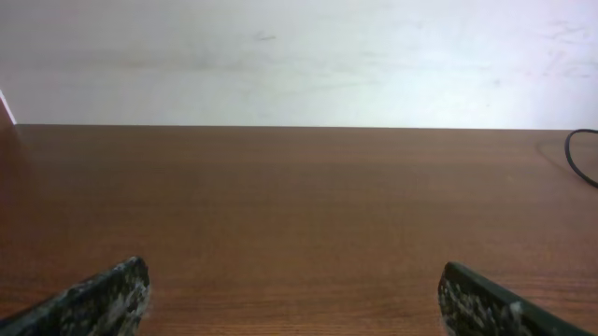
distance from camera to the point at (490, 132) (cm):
62.6
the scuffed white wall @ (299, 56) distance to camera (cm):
55.3
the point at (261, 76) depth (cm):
57.1
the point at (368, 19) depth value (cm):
52.4
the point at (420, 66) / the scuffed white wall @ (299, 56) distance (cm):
22.9
